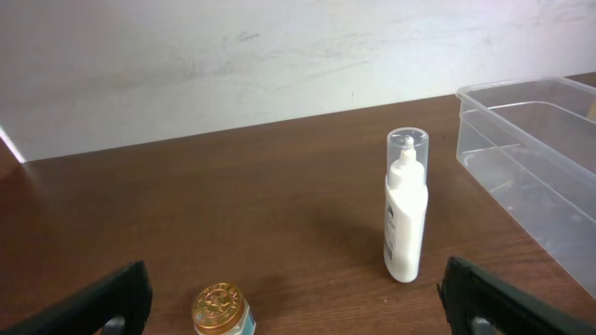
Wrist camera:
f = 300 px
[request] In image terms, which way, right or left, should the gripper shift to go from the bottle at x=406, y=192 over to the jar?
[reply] left
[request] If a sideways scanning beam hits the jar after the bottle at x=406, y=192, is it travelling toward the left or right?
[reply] left
